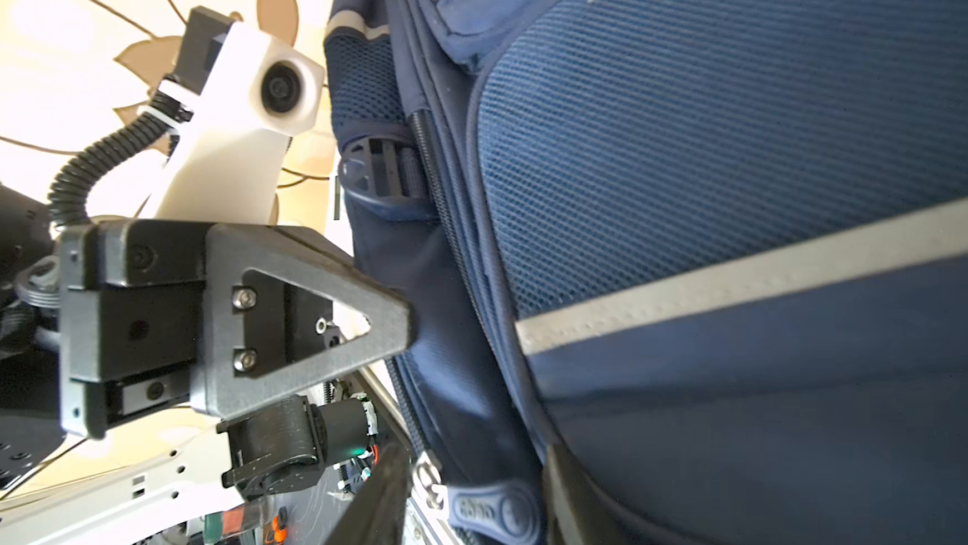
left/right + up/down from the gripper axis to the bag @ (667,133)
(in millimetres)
right by 49 mm, up by 71 mm

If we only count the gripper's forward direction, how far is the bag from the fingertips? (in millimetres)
approx. 31 mm

